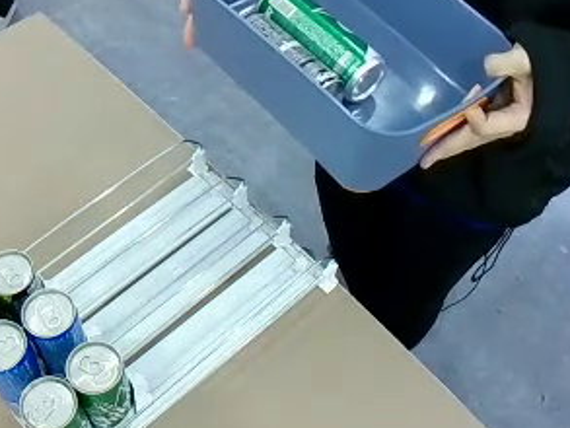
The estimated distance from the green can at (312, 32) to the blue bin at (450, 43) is 137 millimetres.
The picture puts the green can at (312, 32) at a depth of 678 millimetres.
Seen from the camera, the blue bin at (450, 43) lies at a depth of 671 millimetres.
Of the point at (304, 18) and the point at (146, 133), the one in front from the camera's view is the point at (304, 18).
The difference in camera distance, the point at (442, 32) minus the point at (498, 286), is -1250 millimetres.
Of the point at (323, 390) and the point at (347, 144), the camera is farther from the point at (323, 390).
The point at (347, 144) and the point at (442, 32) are 176 millimetres apart.
